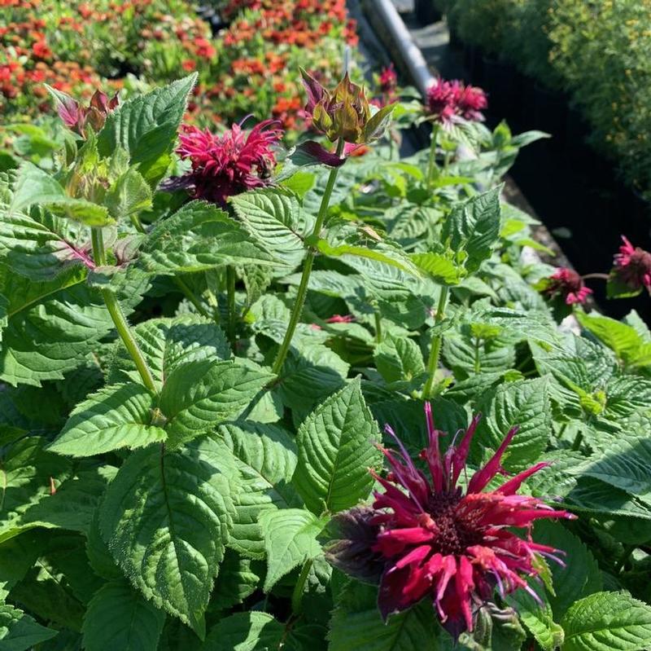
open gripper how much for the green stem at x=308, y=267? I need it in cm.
0.3 cm
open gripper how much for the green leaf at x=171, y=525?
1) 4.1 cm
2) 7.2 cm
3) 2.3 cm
1
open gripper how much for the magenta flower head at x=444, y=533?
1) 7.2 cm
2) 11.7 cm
1
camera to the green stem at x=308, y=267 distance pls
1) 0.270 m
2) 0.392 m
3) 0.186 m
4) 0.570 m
2
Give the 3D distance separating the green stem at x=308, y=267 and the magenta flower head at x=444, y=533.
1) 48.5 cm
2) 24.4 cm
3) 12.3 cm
3
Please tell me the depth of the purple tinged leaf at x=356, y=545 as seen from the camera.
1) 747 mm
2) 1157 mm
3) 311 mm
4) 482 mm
3
